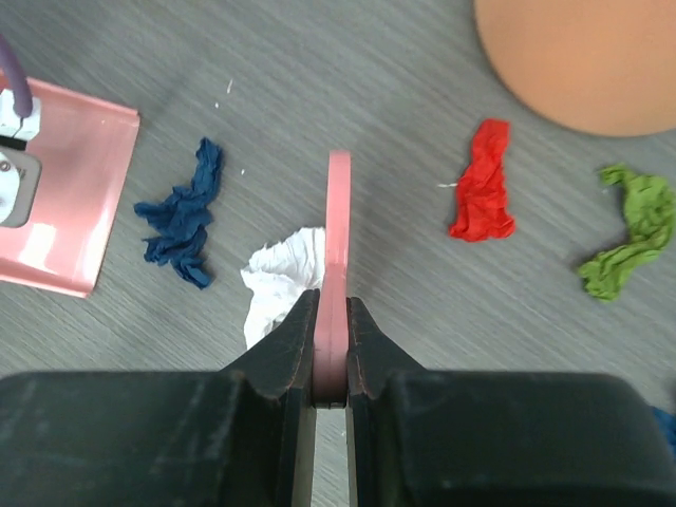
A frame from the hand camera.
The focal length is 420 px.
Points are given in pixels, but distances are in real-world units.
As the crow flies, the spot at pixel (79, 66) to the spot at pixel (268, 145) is 16 centimetres.
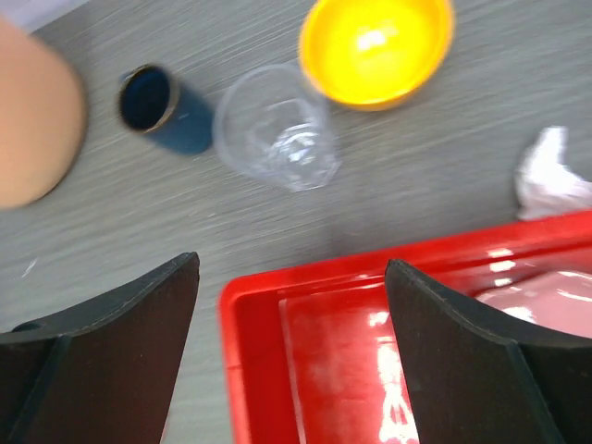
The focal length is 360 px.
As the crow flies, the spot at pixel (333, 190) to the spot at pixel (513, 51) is 18 centimetres.
